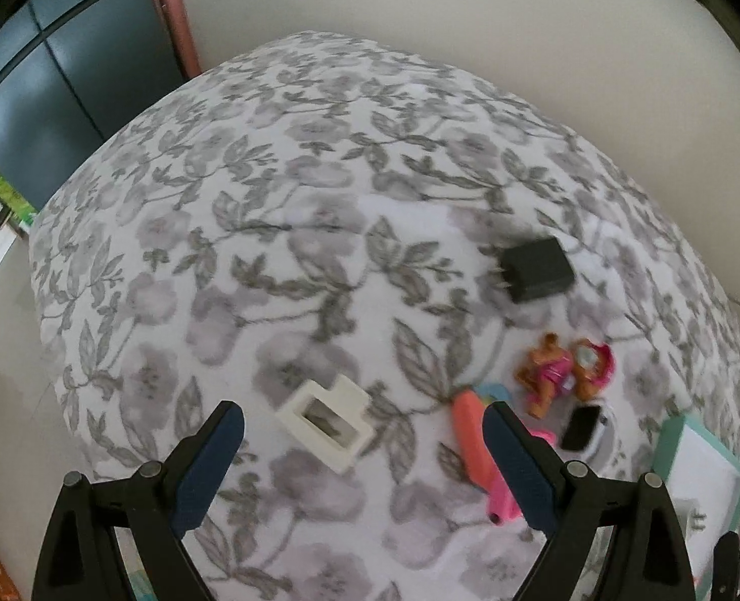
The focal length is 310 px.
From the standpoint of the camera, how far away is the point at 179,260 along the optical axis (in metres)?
0.237

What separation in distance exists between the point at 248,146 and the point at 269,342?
230mm

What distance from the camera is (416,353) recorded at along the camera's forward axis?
207 millimetres

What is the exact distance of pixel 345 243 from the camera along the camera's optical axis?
0.240 metres

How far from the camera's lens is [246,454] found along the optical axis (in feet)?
0.580

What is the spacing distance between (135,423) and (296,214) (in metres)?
0.219

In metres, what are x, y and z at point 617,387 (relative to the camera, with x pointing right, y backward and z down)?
(0.210, -0.193, 0.069)

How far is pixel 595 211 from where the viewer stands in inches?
10.47

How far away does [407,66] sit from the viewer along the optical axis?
38.1cm

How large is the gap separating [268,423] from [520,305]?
0.204 m

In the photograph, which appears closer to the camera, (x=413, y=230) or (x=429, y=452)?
(x=429, y=452)

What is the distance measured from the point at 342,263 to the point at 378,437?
128 millimetres

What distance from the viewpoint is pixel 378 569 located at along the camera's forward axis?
0.146 metres

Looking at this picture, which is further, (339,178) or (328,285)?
(339,178)

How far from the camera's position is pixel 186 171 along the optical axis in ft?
0.939

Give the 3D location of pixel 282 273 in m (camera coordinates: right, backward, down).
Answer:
(-0.067, -0.231, -0.021)

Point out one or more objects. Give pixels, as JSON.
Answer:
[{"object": "white block", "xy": [326, 426]}]

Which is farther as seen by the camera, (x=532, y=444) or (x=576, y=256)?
(x=576, y=256)
